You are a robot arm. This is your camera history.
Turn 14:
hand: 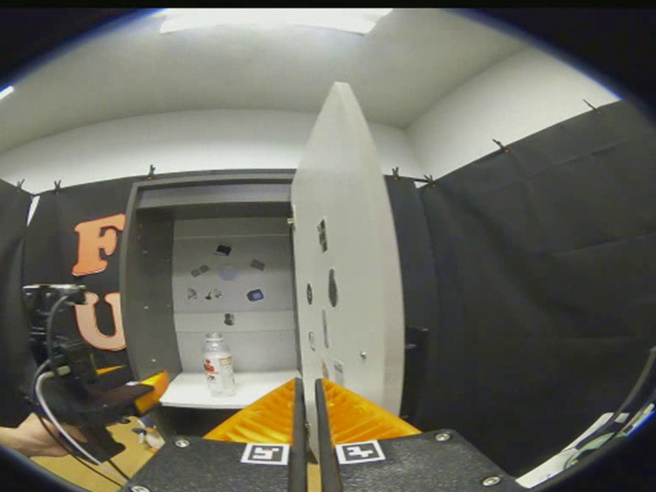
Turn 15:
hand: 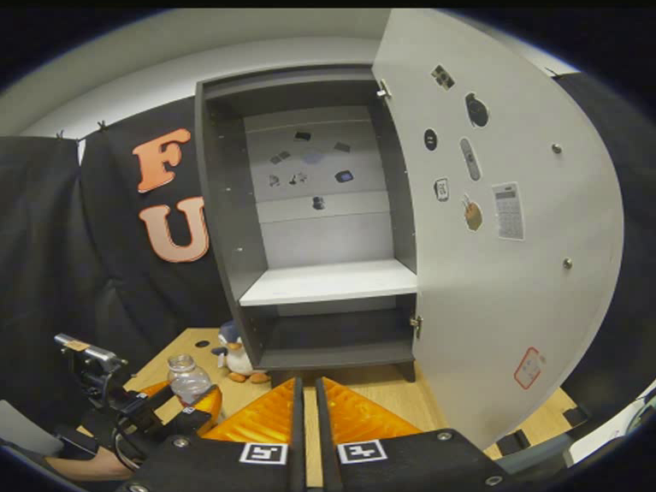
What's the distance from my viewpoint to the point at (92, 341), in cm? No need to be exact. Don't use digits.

eighty centimetres

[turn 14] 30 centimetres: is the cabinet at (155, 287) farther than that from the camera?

yes

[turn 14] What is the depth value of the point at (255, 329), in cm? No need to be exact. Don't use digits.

eighty-eight centimetres

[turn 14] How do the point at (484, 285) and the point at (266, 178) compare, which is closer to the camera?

the point at (266, 178)

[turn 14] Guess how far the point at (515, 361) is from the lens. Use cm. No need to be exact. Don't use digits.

eighty-five centimetres

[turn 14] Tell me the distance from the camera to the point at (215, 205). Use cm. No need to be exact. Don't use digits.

sixty-four centimetres

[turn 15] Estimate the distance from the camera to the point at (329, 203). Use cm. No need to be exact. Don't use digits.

ninety centimetres

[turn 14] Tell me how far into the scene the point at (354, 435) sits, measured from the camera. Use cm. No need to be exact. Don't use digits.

seven centimetres

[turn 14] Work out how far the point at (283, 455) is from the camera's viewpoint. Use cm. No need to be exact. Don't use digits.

six centimetres

